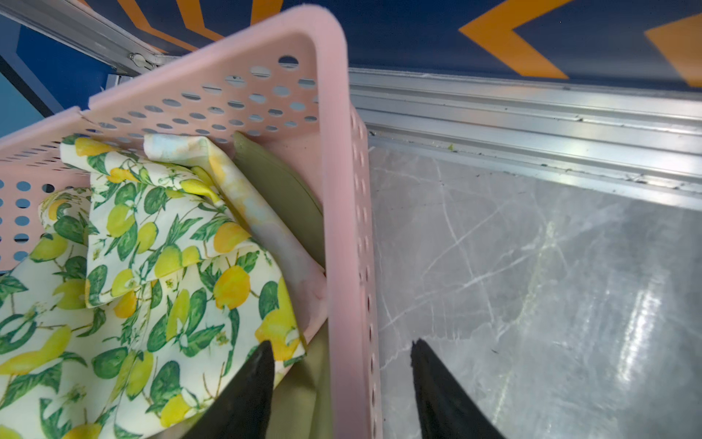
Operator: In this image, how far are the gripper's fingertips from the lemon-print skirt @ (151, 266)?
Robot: ~13.3 centimeters.
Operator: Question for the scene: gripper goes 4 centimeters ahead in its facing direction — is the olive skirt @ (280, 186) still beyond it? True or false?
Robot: True.
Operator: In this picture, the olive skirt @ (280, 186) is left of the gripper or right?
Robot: Left.
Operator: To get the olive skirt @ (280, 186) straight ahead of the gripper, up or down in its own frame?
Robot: Up.
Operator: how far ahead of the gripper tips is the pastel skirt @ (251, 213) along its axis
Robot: ~7.2 centimeters.
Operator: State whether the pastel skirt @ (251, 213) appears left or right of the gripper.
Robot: Left.
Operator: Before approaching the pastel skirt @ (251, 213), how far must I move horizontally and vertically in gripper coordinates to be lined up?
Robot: Left 5.8 centimeters and up 2.1 centimeters.
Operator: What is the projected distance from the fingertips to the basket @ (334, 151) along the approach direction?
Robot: ~1.9 centimeters.
